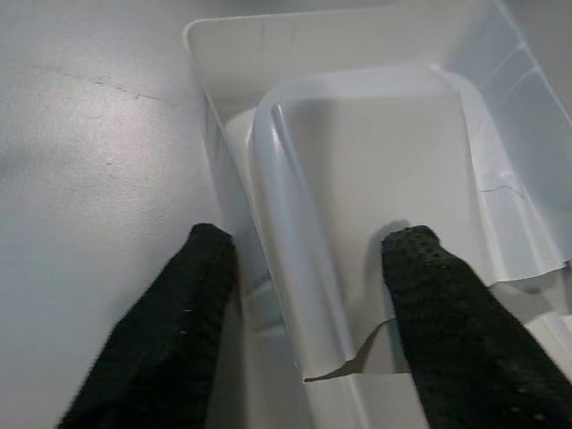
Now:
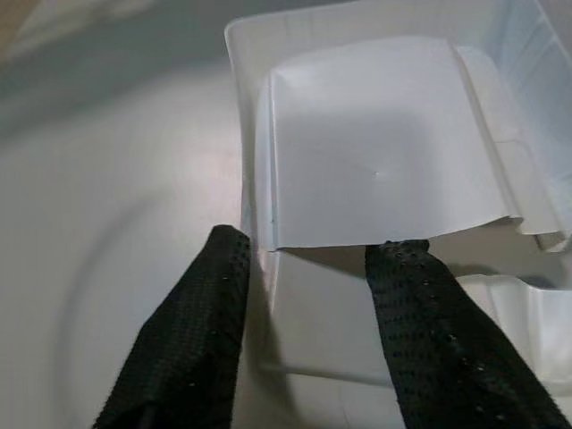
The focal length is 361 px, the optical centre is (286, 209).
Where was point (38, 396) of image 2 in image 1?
out of view
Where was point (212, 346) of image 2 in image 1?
on the gripper
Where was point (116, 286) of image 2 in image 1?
out of view
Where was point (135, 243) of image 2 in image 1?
out of view
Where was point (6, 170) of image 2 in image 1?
out of view
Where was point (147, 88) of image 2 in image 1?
out of view
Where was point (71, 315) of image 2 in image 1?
out of view
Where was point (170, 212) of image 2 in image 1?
out of view
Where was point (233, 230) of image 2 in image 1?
on the gripper
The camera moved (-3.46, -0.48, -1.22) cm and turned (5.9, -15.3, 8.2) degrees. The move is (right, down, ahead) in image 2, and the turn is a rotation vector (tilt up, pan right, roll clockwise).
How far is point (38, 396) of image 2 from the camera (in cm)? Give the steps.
Same point in image 1: out of view, so can't triangulate
Depth by eye ≈ 11.3 cm
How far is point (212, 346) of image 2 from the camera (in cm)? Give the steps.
Same point in image 1: it moves with the camera, so can't triangulate
Depth by eye ≈ 6.0 cm
